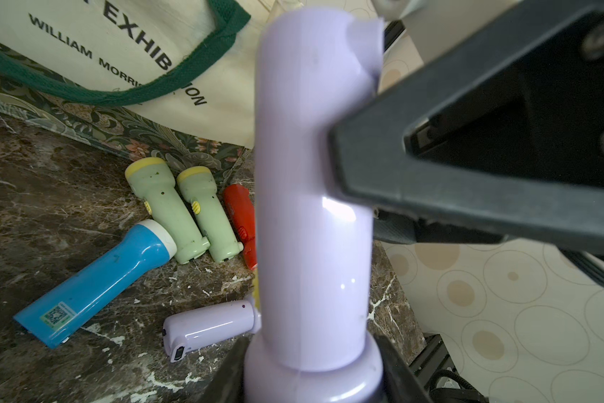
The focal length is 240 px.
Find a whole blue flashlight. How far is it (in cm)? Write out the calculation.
Pixel: (58, 313)
Edges: (85, 267), (110, 300)
Size in the image = sqrt((110 - 85)^2 + (300 - 267)^2) = 41 px
True size: about 3.4 cm
Depth = focal length * true size / size in the image = 240 * 3.4 / 41 = 19.9 cm
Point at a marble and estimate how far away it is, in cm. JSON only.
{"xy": [53, 204], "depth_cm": 24.0}
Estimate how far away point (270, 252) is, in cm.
6.3
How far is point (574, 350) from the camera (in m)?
0.450
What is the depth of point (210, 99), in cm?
25.4
